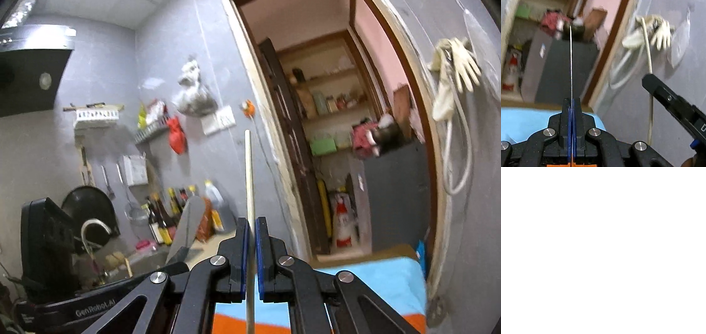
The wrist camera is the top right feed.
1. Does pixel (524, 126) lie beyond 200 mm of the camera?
Yes
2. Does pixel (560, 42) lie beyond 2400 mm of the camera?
No
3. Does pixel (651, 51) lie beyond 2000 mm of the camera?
No
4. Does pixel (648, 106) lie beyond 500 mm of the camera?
Yes
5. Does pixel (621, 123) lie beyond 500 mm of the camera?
Yes
